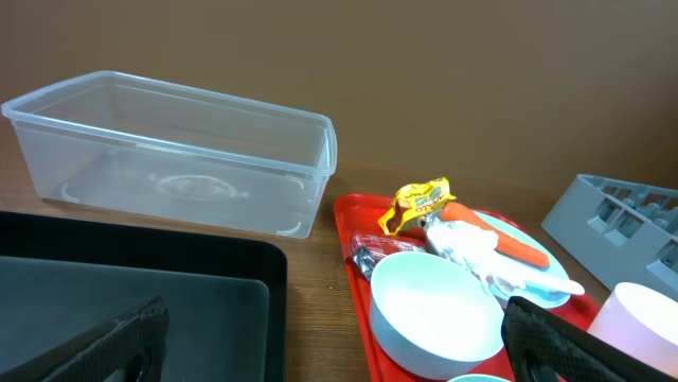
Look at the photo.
Is the strip of image to the left of the black tray at x=83, y=268 narrower than the strip to its right? Format: JSON -> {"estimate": "yes"}
To tow the black tray at x=83, y=268 toward the nearer side edge of the picture, do you pull it left? Format: JSON -> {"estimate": "yes"}
